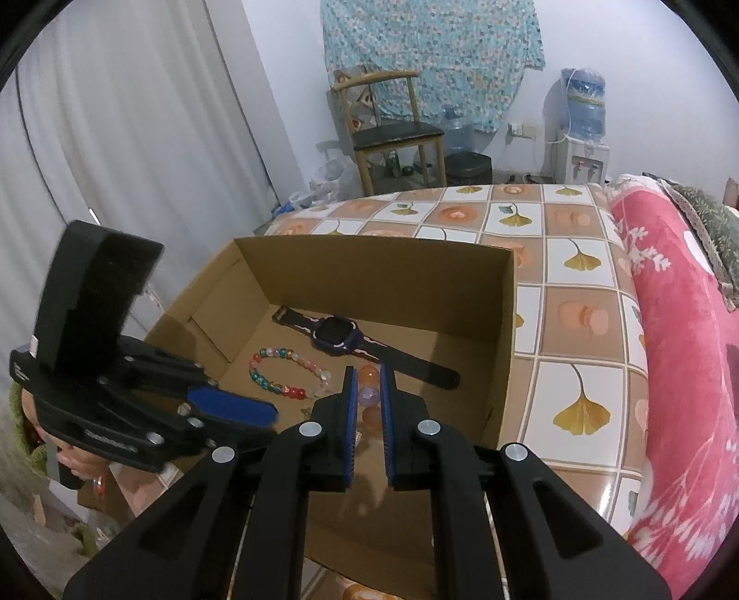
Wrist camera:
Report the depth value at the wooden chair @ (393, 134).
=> roughly 110.6cm
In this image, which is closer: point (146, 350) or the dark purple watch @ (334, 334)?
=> point (146, 350)
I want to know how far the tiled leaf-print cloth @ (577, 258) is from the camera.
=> roughly 28.0cm
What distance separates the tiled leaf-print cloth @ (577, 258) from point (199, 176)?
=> roughly 152.3cm
